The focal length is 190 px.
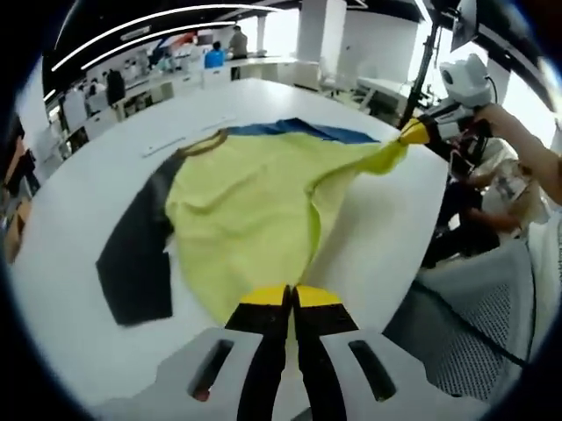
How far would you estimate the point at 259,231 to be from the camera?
237 millimetres

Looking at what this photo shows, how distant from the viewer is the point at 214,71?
1702mm

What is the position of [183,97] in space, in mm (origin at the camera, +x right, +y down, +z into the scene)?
(-516, -535, 695)

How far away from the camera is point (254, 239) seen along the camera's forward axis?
0.230 m

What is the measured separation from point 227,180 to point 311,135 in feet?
0.752

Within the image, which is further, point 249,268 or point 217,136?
point 217,136

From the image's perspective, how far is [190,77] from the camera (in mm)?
1548

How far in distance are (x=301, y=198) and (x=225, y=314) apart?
7.53 inches

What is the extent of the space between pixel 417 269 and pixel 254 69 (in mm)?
3507

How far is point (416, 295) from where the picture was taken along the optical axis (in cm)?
18.7

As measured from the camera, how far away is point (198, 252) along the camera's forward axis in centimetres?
20.8

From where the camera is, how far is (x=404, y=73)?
9.283ft

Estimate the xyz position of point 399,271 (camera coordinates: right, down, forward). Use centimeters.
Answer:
(14.9, 8.8, 20.9)

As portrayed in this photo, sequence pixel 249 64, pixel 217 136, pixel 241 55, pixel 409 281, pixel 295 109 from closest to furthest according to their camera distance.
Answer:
pixel 409 281
pixel 217 136
pixel 295 109
pixel 249 64
pixel 241 55

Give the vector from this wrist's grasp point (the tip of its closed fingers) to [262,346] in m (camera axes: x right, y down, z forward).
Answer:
(-0.007, 0.002, -0.070)

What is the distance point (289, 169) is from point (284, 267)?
0.603 feet

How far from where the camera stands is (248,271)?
0.648 ft

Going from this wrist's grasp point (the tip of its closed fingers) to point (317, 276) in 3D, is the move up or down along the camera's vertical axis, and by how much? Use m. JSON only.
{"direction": "down", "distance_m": 0.031}

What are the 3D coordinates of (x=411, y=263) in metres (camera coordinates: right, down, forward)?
(0.176, 0.082, 0.217)

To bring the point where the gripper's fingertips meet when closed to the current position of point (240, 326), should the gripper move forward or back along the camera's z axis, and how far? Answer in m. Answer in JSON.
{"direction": "back", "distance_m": 0.056}

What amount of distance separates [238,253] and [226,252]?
1.4cm

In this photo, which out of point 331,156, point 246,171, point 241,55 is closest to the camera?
point 246,171

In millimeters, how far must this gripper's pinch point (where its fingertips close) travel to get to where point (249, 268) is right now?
89

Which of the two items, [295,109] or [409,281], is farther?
[295,109]

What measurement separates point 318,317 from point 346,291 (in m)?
0.134

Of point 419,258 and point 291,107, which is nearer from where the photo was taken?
point 419,258

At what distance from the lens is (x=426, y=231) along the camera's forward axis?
0.839ft
